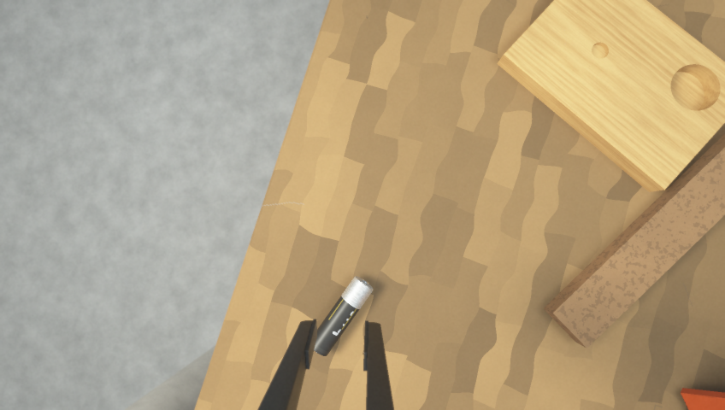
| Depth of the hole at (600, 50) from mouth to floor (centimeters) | 0.3 |
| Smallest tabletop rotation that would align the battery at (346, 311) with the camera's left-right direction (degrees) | 54 |
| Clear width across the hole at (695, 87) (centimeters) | 2.9 |
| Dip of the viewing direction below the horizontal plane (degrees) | 85 |
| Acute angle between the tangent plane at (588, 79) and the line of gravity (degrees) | 90 |
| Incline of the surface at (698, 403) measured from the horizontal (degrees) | 55 |
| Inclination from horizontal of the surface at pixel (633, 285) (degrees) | 0 |
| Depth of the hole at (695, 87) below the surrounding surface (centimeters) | 1.1 |
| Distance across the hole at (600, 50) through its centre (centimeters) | 1.0 |
